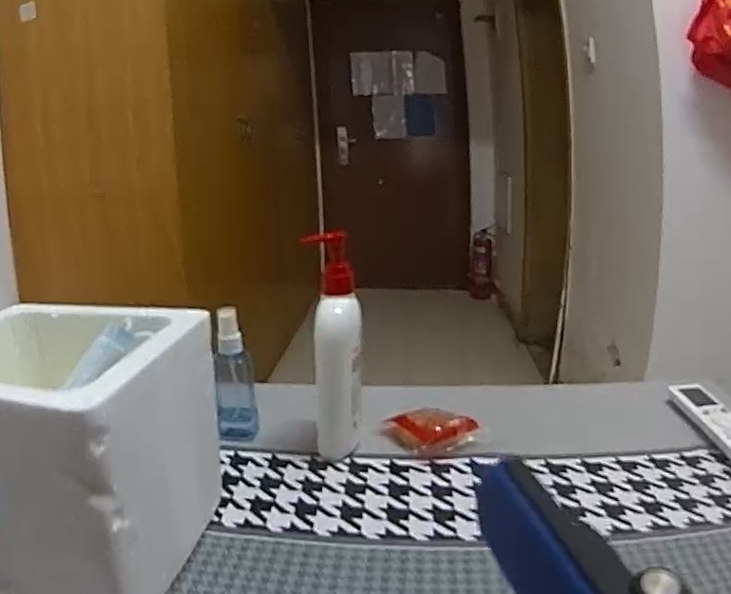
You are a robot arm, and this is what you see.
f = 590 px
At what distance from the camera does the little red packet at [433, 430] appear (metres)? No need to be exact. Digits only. 0.53
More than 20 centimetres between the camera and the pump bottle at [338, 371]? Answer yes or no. yes
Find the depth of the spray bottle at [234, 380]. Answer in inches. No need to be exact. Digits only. 21
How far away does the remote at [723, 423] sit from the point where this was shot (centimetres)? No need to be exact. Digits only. 51
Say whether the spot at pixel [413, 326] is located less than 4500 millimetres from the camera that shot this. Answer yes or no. yes
